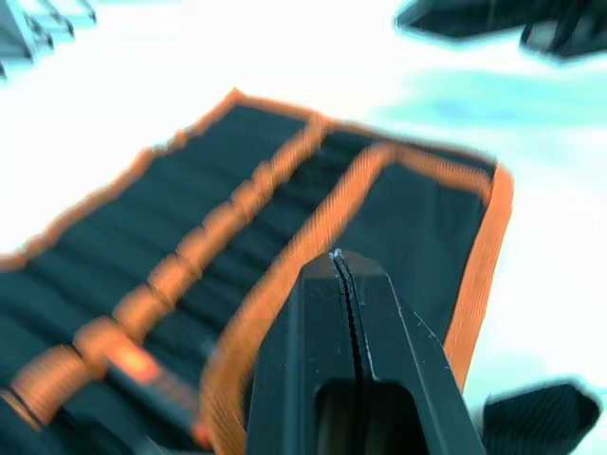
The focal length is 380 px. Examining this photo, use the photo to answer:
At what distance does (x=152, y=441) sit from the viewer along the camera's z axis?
0.10 m

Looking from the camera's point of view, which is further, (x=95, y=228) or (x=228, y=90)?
(x=228, y=90)

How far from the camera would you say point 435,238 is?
0.500ft

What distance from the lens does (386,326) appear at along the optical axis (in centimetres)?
6.3

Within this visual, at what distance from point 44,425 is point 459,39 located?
0.23 meters

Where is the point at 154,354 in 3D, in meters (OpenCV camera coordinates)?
(-0.049, 0.042, 0.121)

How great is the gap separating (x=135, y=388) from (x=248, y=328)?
3.8cm

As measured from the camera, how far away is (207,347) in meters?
0.12

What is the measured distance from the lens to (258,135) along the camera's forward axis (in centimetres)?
21.2

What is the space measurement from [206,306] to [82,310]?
44mm

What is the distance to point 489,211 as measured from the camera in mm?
162

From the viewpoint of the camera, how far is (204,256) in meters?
0.15

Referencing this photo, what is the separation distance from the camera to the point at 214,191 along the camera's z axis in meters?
0.18

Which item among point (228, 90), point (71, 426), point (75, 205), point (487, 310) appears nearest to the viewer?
point (71, 426)

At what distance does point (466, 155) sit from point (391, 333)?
0.489ft

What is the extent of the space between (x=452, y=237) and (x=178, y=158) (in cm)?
14.5

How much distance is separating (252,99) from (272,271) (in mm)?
147

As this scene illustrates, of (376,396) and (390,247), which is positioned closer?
(376,396)

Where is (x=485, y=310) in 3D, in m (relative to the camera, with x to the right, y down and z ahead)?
(0.066, 0.030, 0.134)

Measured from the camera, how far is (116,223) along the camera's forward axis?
0.17 metres

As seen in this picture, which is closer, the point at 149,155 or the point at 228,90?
the point at 149,155

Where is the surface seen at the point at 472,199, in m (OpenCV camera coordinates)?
(0.075, -0.012, 0.166)

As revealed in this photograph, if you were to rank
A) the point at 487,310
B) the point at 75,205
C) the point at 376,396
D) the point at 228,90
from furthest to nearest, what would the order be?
1. the point at 228,90
2. the point at 75,205
3. the point at 487,310
4. the point at 376,396
